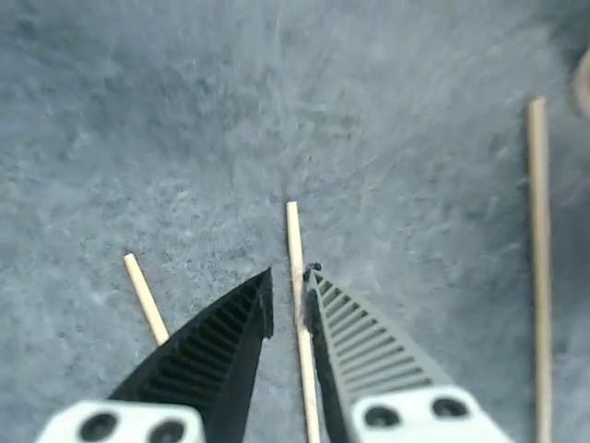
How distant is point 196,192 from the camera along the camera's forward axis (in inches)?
7.28

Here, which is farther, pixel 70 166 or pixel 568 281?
pixel 568 281

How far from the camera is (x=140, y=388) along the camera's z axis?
8.3 cm

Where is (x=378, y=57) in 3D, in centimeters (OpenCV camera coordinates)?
(3.8, -7.4, 18.8)

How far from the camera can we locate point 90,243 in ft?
0.601

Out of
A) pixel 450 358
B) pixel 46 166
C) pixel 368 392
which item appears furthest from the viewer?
pixel 450 358

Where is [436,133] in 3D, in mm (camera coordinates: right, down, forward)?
(66, -41, 193)

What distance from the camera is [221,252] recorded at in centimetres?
18.9

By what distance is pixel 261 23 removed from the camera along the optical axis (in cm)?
18.2

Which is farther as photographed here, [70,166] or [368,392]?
[70,166]

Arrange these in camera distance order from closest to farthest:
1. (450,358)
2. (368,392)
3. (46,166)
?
1. (368,392)
2. (46,166)
3. (450,358)

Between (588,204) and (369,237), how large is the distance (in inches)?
4.28

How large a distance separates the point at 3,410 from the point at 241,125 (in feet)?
0.552

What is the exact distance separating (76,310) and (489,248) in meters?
0.192

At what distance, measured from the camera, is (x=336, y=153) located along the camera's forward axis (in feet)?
0.621

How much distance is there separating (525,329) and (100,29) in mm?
237

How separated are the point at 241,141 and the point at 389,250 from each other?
0.084 m

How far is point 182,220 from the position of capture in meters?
0.186

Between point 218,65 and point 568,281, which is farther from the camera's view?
point 568,281

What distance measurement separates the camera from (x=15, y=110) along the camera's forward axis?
0.579 ft

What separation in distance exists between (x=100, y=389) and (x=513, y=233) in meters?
0.205

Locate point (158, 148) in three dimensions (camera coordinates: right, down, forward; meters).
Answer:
(-0.059, -0.032, 0.182)

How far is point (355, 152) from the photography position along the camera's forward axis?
0.190 meters
